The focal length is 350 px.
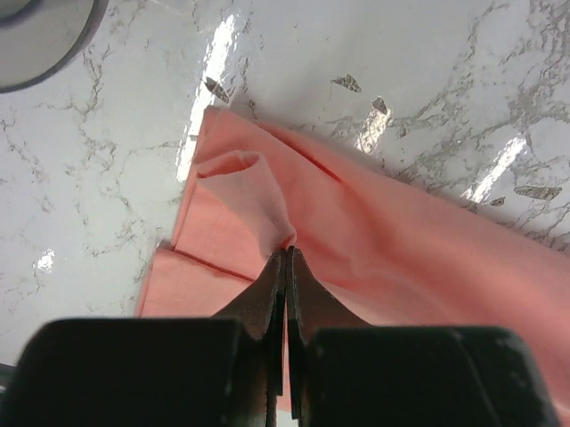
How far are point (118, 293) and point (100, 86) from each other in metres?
0.14

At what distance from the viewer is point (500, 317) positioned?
22.8cm

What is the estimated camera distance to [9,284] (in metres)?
0.24

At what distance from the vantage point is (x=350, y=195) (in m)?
0.19

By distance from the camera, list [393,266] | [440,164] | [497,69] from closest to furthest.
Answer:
[497,69]
[440,164]
[393,266]

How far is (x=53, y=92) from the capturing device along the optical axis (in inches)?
6.83

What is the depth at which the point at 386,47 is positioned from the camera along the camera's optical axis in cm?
16.0

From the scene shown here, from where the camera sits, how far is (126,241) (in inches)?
8.66

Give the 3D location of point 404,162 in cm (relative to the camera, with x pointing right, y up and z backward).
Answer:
(6.2, 2.9, -18.8)

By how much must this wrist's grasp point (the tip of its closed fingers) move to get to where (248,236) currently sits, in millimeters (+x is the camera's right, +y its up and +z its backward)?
(-24, 6, -63)

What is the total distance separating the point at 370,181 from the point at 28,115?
0.18 metres

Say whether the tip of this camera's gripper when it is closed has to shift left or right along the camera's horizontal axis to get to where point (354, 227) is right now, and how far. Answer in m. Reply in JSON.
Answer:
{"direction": "right", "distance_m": 0.040}

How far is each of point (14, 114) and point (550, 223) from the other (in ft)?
1.00

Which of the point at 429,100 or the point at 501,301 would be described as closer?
the point at 429,100

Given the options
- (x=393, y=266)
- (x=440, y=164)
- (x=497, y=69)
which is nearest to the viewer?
(x=497, y=69)

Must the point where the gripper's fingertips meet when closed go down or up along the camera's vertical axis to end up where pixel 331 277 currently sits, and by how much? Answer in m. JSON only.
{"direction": "down", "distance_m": 0.020}

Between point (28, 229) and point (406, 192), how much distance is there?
9.10 inches

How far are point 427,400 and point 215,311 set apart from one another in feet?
0.75

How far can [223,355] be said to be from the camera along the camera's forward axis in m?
0.03

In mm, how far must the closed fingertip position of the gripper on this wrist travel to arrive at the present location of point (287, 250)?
7

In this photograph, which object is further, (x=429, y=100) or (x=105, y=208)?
(x=105, y=208)

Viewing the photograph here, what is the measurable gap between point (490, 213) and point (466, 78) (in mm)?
81

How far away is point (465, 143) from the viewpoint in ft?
0.60

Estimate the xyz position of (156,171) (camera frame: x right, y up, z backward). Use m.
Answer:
(-0.075, 0.025, -0.194)

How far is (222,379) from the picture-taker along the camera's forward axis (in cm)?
3.2

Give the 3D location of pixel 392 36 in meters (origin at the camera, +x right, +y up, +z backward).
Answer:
(0.047, 0.081, -0.157)
